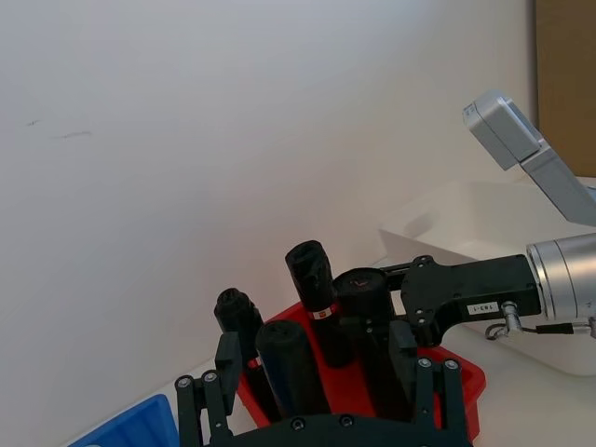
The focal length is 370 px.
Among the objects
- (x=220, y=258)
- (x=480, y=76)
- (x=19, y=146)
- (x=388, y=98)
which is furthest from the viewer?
(x=480, y=76)

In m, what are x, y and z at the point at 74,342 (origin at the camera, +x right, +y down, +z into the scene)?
(-0.272, 0.150, 0.441)

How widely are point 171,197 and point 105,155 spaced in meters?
0.09

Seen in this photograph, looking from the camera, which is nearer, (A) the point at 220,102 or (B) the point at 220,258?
(A) the point at 220,102

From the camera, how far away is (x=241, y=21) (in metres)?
0.48

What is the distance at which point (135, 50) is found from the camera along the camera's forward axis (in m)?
0.43

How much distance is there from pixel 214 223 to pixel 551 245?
1.260 feet

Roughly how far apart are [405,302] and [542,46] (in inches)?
28.07

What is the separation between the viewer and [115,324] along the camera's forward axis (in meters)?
0.46

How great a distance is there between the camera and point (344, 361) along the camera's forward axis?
1.441 ft

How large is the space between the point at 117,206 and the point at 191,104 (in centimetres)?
15.5

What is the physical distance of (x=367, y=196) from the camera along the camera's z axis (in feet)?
2.06

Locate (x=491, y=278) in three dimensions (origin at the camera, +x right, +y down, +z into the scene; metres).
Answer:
(0.143, 0.045, 0.272)

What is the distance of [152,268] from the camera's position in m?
0.47

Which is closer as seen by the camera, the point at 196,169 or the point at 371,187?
the point at 196,169

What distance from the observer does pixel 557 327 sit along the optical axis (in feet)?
0.93

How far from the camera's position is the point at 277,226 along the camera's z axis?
55.2cm

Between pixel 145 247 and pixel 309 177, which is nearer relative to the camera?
pixel 145 247

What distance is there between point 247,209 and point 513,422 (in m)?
0.39

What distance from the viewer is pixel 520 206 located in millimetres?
524

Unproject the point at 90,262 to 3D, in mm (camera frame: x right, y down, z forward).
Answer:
(-249, 52, 436)

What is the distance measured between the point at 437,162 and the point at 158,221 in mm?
508

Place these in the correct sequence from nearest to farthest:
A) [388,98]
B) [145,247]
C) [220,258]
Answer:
[145,247] < [220,258] < [388,98]
